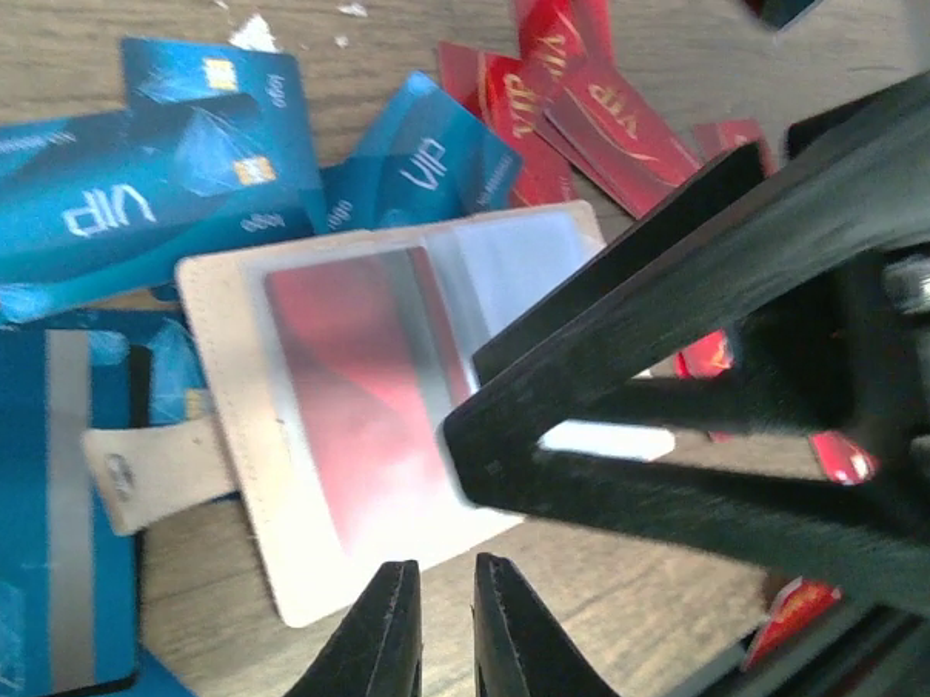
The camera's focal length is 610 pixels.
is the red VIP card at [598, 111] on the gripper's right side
Yep.
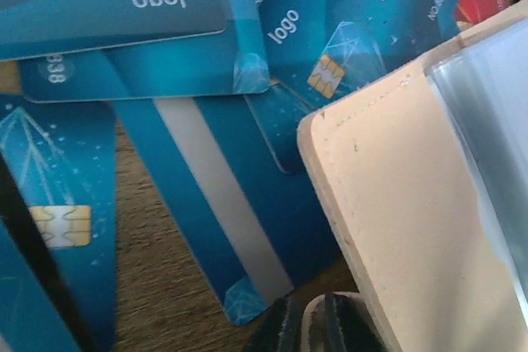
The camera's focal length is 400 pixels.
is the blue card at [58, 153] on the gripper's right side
Nope.
